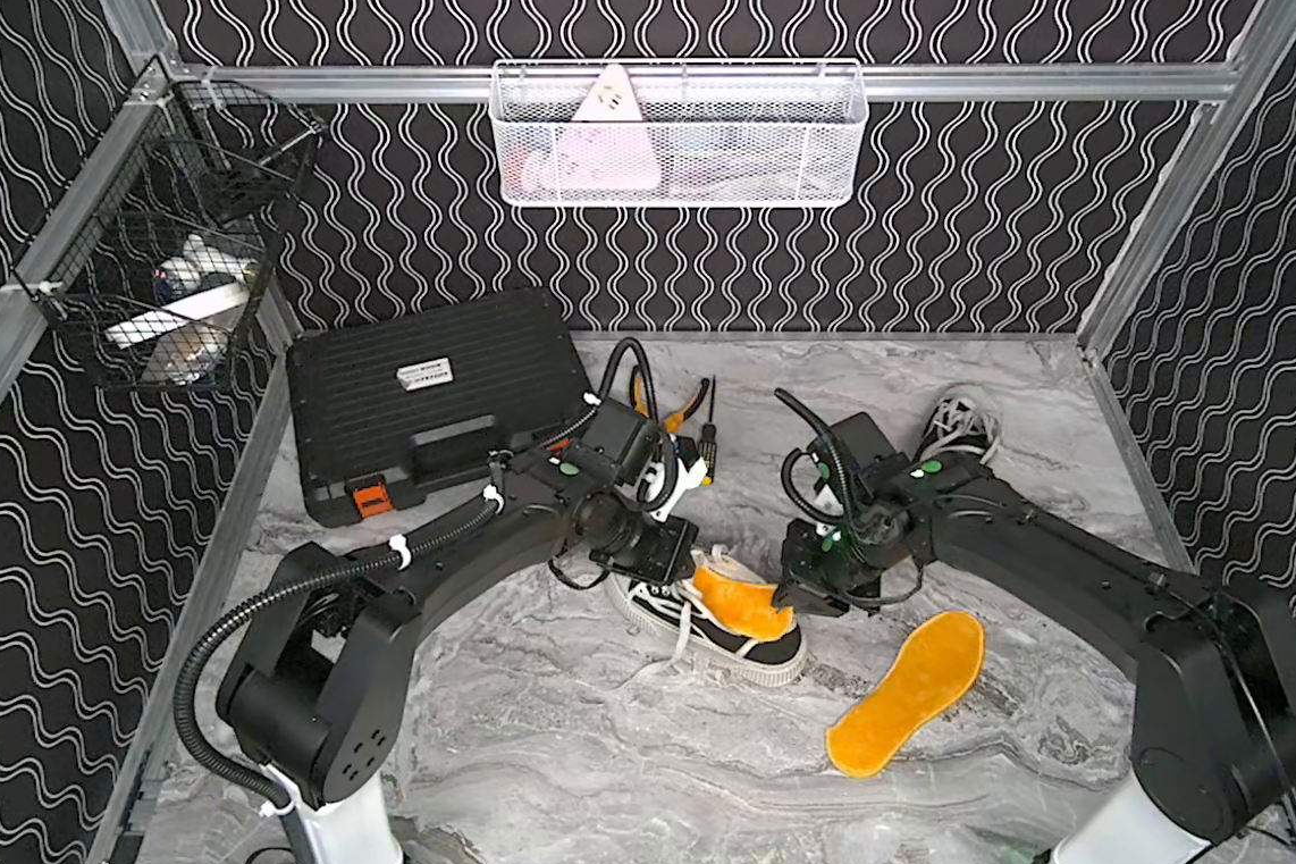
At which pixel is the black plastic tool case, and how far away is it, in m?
(383, 411), 1.057 m
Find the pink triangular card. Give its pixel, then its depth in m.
(588, 159), 0.896 m
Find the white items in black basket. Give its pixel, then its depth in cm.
(184, 341), 83.9 cm
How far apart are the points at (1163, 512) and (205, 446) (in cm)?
122.8
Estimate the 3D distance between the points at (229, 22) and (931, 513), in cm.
88.1
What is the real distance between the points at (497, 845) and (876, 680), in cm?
42.2
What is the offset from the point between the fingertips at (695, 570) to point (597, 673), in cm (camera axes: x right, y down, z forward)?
-10.4, 11.6, 2.8
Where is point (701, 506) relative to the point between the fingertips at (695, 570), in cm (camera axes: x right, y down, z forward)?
1.7, -5.1, 16.0
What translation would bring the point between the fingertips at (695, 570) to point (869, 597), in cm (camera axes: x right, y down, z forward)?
16.1, 1.1, -8.4
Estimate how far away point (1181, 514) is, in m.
1.076
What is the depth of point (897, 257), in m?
1.165
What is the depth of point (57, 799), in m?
0.792
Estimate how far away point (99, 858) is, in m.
0.843
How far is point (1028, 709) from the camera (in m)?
0.890
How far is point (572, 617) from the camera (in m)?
0.959
